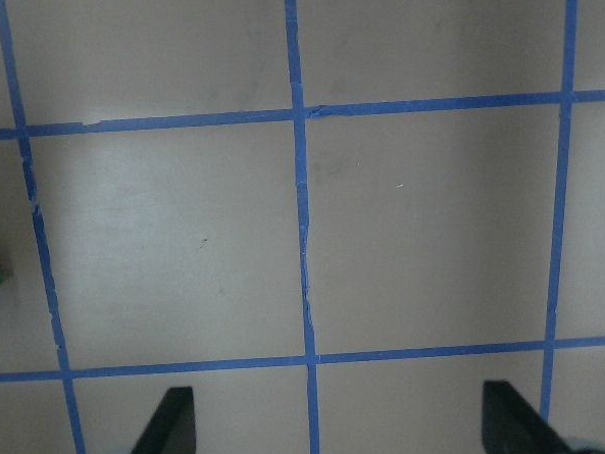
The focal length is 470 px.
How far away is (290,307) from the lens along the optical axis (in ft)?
1.51

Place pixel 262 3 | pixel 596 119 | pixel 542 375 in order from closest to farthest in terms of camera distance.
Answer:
pixel 262 3 → pixel 596 119 → pixel 542 375

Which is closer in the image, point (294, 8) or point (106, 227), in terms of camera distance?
point (294, 8)

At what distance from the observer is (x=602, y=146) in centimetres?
43.0

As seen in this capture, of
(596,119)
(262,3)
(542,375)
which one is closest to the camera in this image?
(262,3)

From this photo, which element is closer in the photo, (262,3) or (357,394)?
(262,3)

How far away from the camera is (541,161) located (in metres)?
0.43

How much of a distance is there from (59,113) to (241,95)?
16.0cm

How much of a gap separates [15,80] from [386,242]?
0.36 metres

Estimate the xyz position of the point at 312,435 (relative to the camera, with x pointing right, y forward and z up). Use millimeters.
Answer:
(11, 494, -217)

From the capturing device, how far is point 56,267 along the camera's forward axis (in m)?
0.45

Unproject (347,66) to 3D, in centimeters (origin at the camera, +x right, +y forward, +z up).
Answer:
(3.9, 40.9, 13.8)

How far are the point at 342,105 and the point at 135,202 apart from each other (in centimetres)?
20.6

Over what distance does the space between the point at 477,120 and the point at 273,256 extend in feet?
0.73

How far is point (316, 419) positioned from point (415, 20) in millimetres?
393

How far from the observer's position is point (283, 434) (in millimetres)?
493

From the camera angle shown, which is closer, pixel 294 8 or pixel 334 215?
pixel 294 8

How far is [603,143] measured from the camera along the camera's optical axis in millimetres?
429

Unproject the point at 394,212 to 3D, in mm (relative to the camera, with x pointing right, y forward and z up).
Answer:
(85, 441, 13)

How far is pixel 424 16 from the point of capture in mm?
401

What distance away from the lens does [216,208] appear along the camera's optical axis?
0.44 metres

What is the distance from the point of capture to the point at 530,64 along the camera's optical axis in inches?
16.23

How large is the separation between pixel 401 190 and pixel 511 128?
111mm
